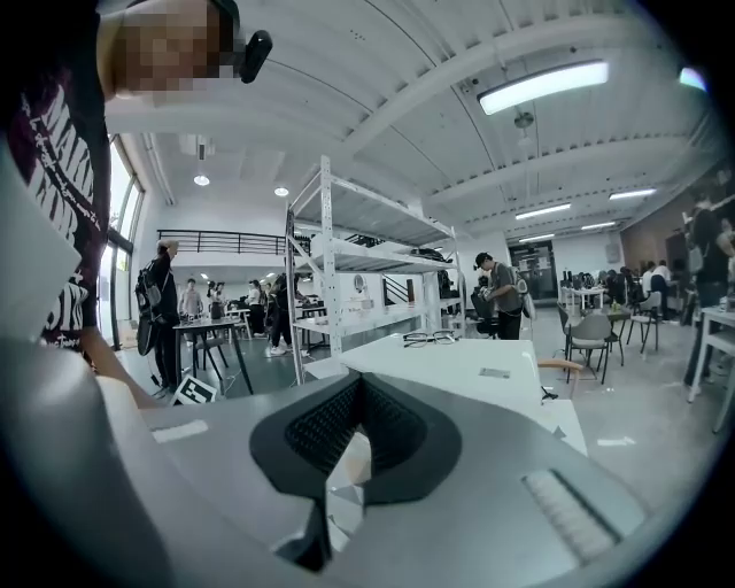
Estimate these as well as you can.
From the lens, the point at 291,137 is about 1.3 m away.
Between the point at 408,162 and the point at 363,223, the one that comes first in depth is the point at 363,223.
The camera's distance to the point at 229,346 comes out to 3.0 m.
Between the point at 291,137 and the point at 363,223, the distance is 1.1 m.
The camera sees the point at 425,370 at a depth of 0.3 m.
